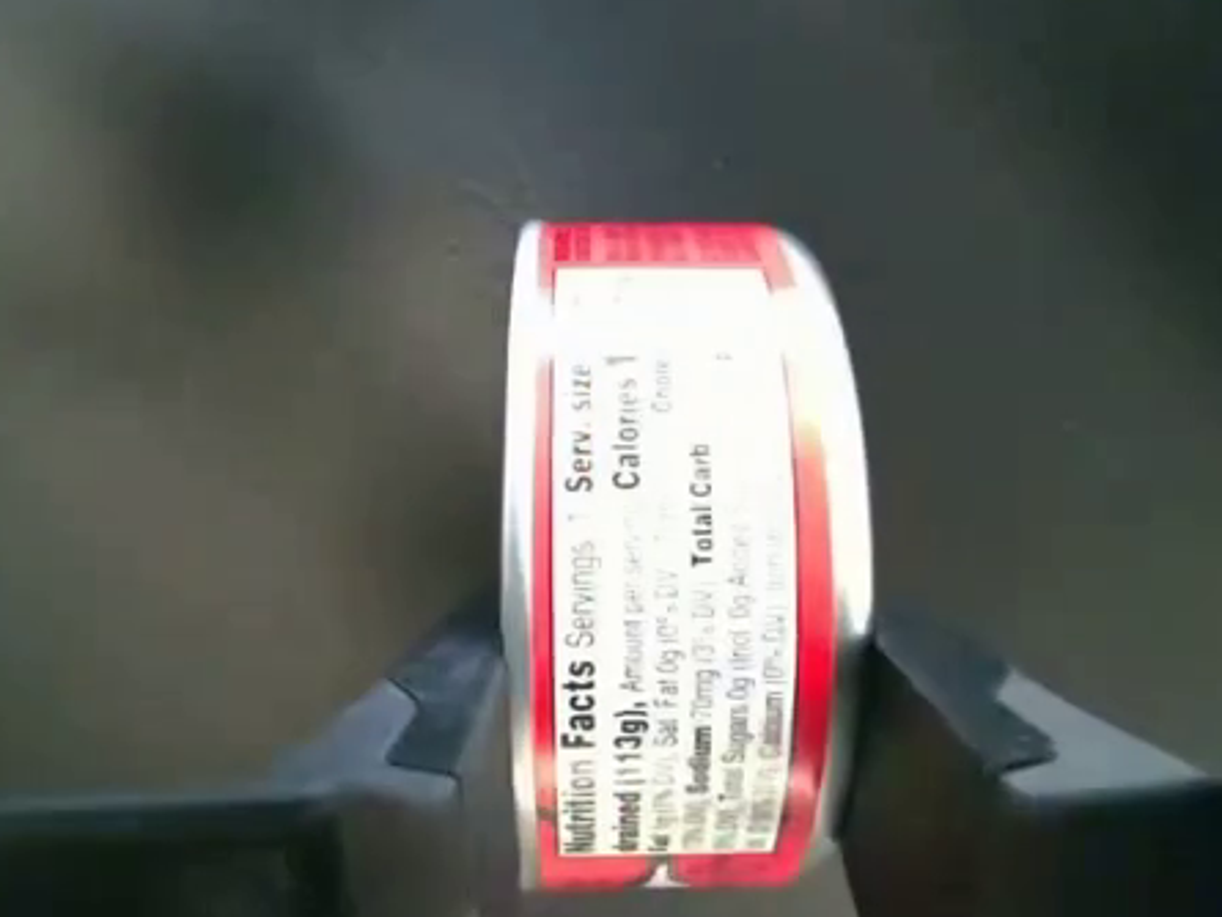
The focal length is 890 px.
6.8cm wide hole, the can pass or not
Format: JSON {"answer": true}
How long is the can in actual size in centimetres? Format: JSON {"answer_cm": 7.2}
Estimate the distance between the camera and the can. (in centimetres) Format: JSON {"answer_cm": 8.3}
